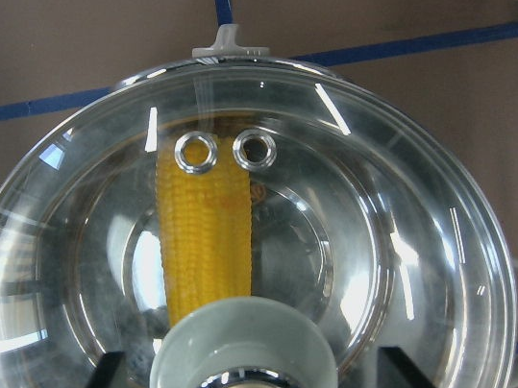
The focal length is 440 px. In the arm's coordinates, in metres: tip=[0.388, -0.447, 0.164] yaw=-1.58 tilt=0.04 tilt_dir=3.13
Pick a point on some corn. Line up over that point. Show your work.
Corn: pixel (204, 208)
Where the gripper would land: (249, 360)
Gap right in the image ≈ -0.017 m
Gap up in the image ≈ 0.044 m
Image right, in the arm's axes = (cos(yaw), sin(yaw)) = (cos(-1.58), sin(-1.58)) = (-0.009, -1.000)
Image up, in the arm's axes = (-sin(yaw), cos(yaw)) = (1.000, -0.009)
Move = gap right · image right + gap up · image up = -0.017 · (-0.009, -1.000) + 0.044 · (1.000, -0.009) = (0.044, 0.017) m
Goal = tip + move = (0.388, -0.447) + (0.044, 0.017) = (0.432, -0.430) m
Distance to move = √(0.044² + 0.017²) = 0.047 m
Lined up already (within 0.02 m)? 0.047 ≥ 0.02, so no
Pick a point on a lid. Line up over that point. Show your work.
Lid: pixel (223, 177)
Where the gripper would land: (249, 360)
Gap right in the image ≈ -0.008 m
Gap up in the image ≈ 0.060 m
Image right, in the arm's axes = (cos(yaw), sin(yaw)) = (cos(-1.58), sin(-1.58)) = (-0.009, -1.000)
Image up, in the arm's axes = (-sin(yaw), cos(yaw)) = (1.000, -0.009)
Move = gap right · image right + gap up · image up = -0.008 · (-0.009, -1.000) + 0.060 · (1.000, -0.009) = (0.060, 0.007) m
Goal = tip + move = (0.388, -0.447) + (0.060, 0.007) = (0.448, -0.440) m
Distance to move = √(0.060² + 0.007²) = 0.060 m
Lined up already (within 0.02 m)? 0.060 ≥ 0.02, so no
